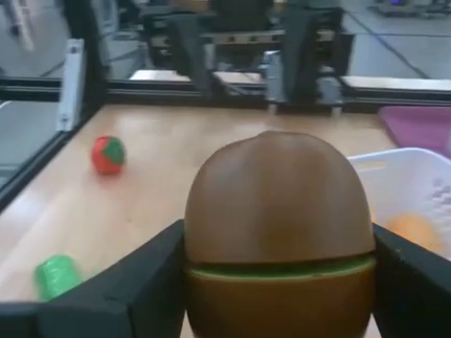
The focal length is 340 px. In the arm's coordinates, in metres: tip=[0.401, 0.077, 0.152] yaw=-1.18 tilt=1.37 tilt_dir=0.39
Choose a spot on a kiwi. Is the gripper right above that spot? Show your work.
Kiwi: pixel (279, 251)
Where the gripper would land: (273, 244)
Error right in the image ≈ -0.002 m
Error up in the image ≈ -0.026 m
Image right, in the arm's axes = (cos(yaw), sin(yaw)) = (cos(-1.18), sin(-1.18)) = (0.381, -0.925)
Image up, in the arm's axes = (-sin(yaw), cos(yaw)) = (0.925, 0.381)
Move = error right × image right + error up × image up = -0.002 × (0.381, -0.925) + (-0.026) × (0.925, 0.381) = (-0.025, -0.008) m
Target = tip + move = (0.401, 0.077) + (-0.025, -0.008) = (0.376, 0.069) m
Distance to move = √((-0.025)² + (-0.008)²) = 0.026 m
Lined up (within 0.02 m)? 0.026 ≥ 0.02, so no
